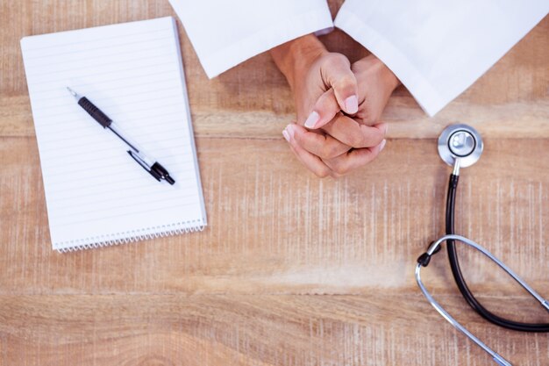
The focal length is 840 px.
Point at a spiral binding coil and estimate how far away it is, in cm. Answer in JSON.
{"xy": [132, 235], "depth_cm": 83.2}
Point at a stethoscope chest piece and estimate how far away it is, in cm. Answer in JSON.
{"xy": [460, 145], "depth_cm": 82.2}
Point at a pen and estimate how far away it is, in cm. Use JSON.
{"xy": [117, 132], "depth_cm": 82.5}
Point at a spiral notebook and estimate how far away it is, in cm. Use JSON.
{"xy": [95, 152], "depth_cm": 83.1}
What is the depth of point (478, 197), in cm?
83.4
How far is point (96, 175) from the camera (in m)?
0.83
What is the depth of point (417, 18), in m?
0.78
